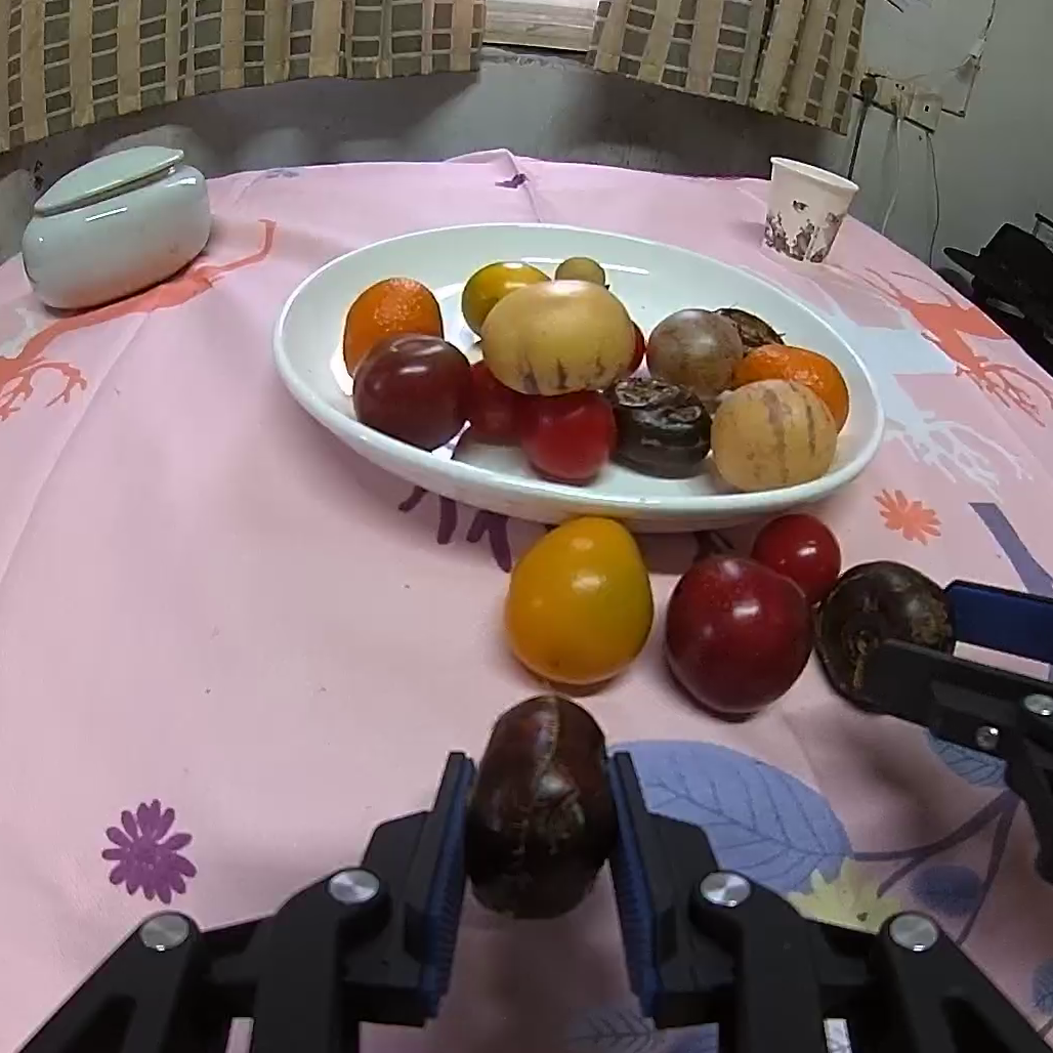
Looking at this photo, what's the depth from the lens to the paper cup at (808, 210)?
37.1 cm
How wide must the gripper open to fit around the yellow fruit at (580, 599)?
3.7 cm
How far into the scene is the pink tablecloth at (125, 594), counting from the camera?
16.6 cm
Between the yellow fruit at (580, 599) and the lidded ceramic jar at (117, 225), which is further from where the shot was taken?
the lidded ceramic jar
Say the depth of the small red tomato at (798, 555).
17.7 cm
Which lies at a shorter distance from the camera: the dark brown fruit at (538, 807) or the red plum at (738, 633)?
the dark brown fruit
